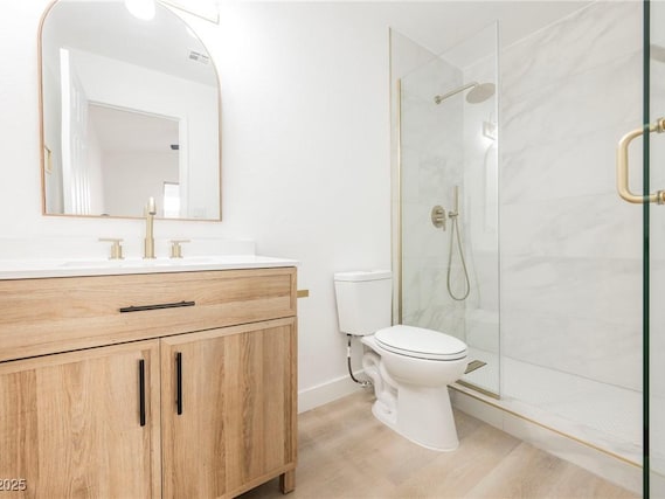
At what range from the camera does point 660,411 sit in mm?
824

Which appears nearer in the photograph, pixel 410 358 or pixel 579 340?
pixel 410 358

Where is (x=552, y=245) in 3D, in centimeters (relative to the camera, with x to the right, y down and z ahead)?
(139, -2, 204)

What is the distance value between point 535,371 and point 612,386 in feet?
1.20

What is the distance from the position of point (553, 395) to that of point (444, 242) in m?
1.00

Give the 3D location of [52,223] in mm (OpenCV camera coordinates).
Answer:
(-1017, -93, 1180)

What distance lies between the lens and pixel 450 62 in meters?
2.03

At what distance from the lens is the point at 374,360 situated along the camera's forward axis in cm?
189

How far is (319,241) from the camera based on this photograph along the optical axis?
72.1 inches

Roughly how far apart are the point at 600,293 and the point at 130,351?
2313 mm

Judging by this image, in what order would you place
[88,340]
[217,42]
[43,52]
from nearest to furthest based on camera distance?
1. [88,340]
2. [43,52]
3. [217,42]

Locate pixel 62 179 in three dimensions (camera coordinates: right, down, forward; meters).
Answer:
(-1.00, -0.26, 1.21)

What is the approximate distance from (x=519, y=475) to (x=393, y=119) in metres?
2.00

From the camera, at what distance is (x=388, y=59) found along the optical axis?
214 cm

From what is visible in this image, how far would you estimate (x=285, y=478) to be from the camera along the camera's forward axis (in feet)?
3.96

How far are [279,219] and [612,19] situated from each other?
2167 mm

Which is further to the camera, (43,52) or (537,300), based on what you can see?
(537,300)

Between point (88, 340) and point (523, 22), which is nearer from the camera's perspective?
point (88, 340)

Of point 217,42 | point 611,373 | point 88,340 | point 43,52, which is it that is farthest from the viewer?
point 611,373

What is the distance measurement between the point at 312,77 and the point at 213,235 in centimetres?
104

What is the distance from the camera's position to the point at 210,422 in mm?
1013

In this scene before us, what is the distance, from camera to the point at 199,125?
1.46 meters

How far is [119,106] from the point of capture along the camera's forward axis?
1.31 m
